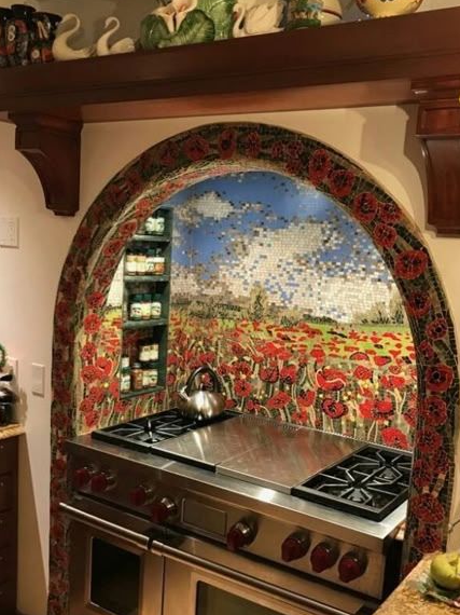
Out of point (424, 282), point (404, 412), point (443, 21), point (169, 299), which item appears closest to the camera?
point (443, 21)

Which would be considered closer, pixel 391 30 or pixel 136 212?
pixel 391 30

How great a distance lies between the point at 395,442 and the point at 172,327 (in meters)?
1.16

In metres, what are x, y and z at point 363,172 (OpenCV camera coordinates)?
(0.37, -0.37, 1.92)

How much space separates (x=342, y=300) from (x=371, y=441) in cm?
55

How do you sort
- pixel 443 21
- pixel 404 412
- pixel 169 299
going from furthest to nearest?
pixel 169 299 > pixel 404 412 > pixel 443 21

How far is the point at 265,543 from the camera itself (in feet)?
6.88

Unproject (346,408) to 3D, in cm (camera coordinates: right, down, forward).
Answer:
(45, 39, 264)

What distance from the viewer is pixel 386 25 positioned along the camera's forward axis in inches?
63.0

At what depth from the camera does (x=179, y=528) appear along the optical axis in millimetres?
2319

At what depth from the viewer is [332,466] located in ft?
7.58

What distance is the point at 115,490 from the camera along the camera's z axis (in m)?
2.48

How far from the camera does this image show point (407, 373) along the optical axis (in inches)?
98.1

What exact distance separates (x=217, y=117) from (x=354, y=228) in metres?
0.70

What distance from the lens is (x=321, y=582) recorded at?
6.53 feet

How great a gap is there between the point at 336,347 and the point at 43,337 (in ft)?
3.79

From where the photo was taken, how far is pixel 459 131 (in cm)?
159

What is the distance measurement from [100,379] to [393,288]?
119cm

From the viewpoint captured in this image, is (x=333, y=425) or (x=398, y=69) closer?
(x=398, y=69)

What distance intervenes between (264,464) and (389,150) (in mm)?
1097

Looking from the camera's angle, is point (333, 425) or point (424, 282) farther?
point (333, 425)

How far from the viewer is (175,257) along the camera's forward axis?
3.14m

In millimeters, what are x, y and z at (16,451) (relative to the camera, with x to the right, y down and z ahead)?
(-889, 600, 2867)
